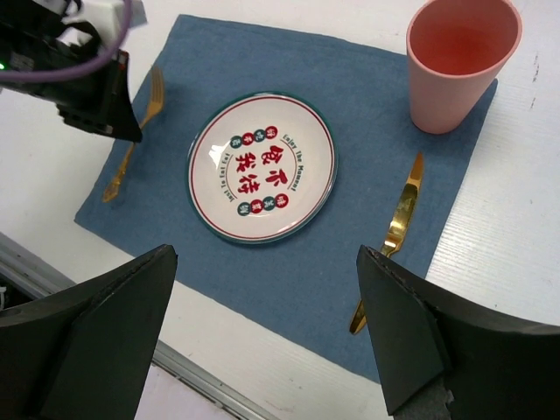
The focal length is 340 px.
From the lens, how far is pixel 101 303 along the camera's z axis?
0.283ft

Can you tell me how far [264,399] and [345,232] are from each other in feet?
0.684

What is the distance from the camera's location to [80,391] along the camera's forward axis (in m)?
0.079

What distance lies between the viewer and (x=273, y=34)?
19.22 inches

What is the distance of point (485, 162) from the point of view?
37.2 cm

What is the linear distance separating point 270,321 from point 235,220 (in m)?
0.129

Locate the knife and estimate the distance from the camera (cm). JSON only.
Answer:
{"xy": [399, 219], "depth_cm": 38.2}

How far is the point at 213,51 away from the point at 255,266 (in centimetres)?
33.0

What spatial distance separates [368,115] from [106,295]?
0.390m

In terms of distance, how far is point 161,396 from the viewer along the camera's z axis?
411 mm

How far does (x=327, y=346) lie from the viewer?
373 millimetres

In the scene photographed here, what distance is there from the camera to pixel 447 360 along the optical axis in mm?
71

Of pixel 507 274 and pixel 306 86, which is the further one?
pixel 306 86

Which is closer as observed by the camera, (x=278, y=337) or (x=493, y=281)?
(x=493, y=281)

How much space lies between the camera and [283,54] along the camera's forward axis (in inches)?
18.69

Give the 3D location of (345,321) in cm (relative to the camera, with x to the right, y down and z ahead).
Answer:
(7.1, 11.6, 37.4)

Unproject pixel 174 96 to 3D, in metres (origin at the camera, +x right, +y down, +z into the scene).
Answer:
(-0.159, -0.178, 0.513)
